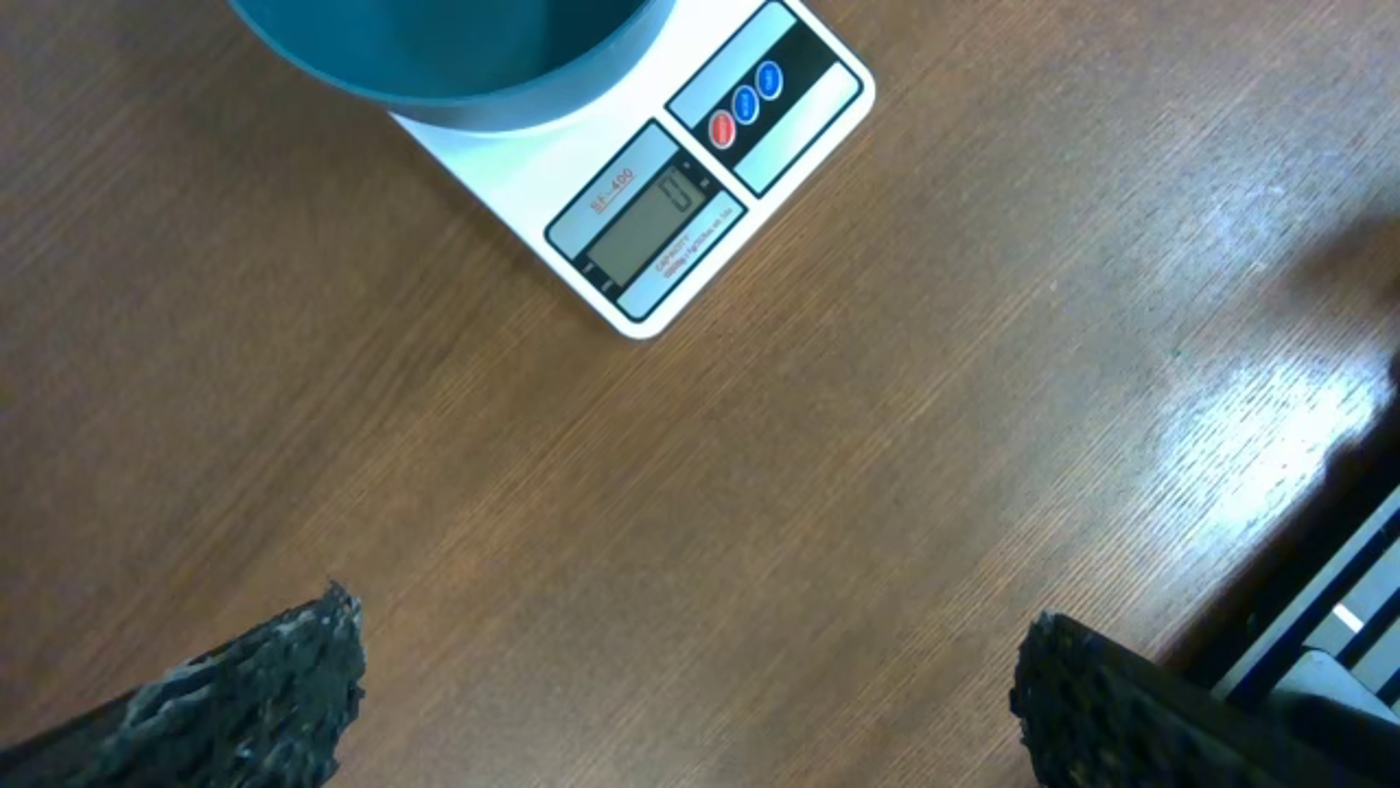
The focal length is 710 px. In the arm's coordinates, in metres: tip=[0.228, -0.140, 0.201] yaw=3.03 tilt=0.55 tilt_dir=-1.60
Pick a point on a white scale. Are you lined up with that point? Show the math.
White scale: at (639, 187)
Spot straight below the gripper: (721, 517)
Gap right in the picture: about -0.035 m
Gap up in the picture: about 0.137 m
Picture right, in the arm's axes = (cos(yaw), sin(yaw)) = (cos(3.03), sin(3.03)) = (-0.994, 0.111)
Picture up, in the arm's axes = (-sin(yaw), cos(yaw)) = (-0.111, -0.994)
Move = gap right * picture right + gap up * picture up = -0.035 * (-0.994, 0.111) + 0.137 * (-0.111, -0.994) = (0.020, -0.140) m
Target = tip + move = (0.228, -0.140) + (0.020, -0.140) = (0.248, -0.280) m
Length of the move = sqrt(0.020^2 + (-0.140)^2) = 0.141 m
Lined up (within 0.02 m)? 0.141 >= 0.02, so no
